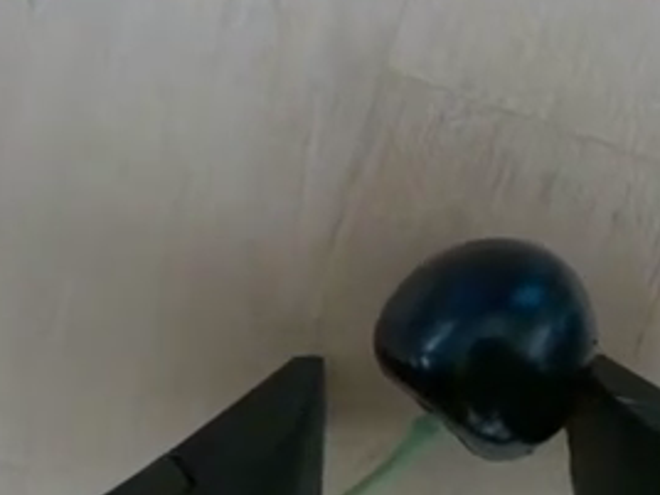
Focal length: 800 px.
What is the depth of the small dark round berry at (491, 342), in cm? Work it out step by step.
True size ≈ 2.3 cm
Edges: (430, 410), (562, 264)
Apparent size = √((562 − 430)² + (410 − 264)²) = 197 px
Depth = focal length × true size / apparent size = 800 × 2.3 / 197 = 9.3 cm
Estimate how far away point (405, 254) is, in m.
0.10
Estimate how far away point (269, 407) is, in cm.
8.7
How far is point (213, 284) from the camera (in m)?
0.10
